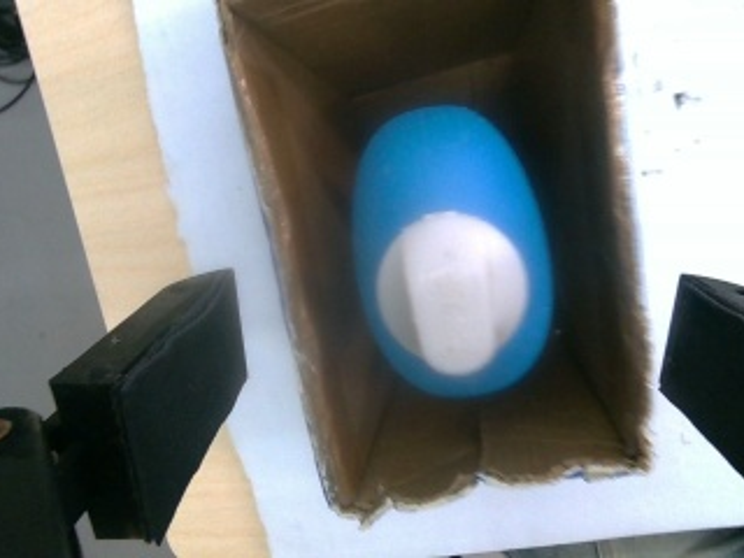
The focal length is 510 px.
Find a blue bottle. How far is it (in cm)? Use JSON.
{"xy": [452, 273], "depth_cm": 10.2}
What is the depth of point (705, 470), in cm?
30.1
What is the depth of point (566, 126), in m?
0.168
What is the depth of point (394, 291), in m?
0.108
